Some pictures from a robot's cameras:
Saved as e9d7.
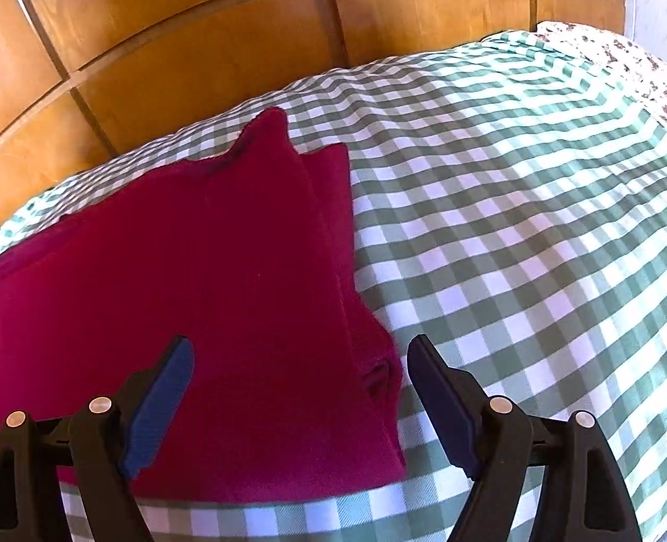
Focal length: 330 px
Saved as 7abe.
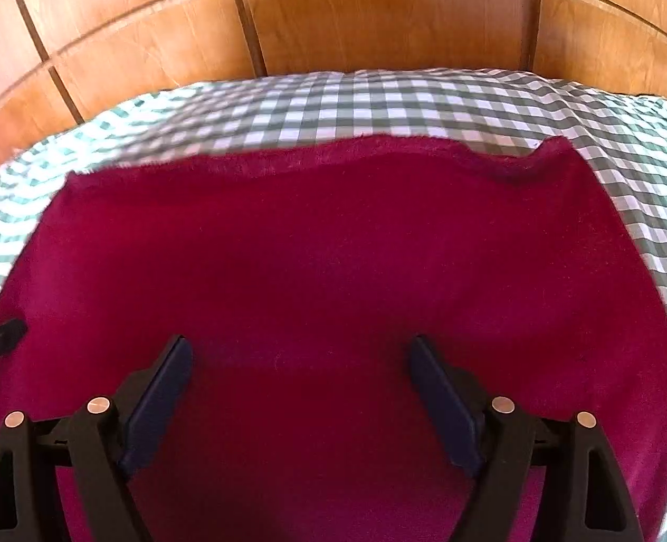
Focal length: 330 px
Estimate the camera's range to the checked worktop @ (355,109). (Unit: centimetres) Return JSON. {"value_cm": 25.7}
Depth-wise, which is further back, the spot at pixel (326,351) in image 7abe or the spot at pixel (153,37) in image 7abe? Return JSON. {"value": "spot at pixel (153,37) in image 7abe"}
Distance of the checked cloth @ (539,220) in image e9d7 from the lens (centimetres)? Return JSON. {"value_cm": 20.0}
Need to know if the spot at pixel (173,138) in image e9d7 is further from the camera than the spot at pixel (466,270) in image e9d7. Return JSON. {"value": true}
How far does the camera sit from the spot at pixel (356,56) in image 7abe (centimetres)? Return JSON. {"value_cm": 36.8}
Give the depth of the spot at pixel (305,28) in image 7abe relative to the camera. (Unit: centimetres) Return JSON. {"value_cm": 33.5}
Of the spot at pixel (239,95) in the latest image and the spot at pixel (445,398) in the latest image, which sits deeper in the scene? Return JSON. {"value": "spot at pixel (239,95) in the latest image"}
